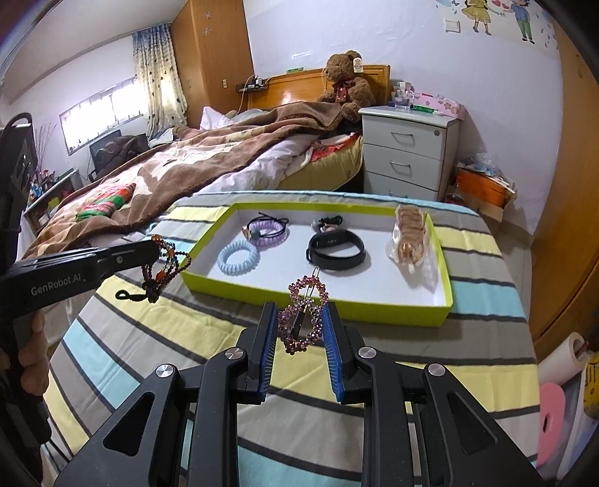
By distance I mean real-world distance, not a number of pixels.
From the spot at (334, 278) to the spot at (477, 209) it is 104.5 cm.
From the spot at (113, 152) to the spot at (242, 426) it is 258.4 cm.
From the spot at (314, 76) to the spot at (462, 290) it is 171.7 cm.
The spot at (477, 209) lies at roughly 84.5 cm from the camera.
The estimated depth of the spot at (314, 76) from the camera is 131.5 cm.
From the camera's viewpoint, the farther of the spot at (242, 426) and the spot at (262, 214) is the spot at (262, 214).
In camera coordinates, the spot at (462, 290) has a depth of 20.2 cm.
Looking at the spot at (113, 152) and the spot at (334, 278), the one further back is the spot at (113, 152).
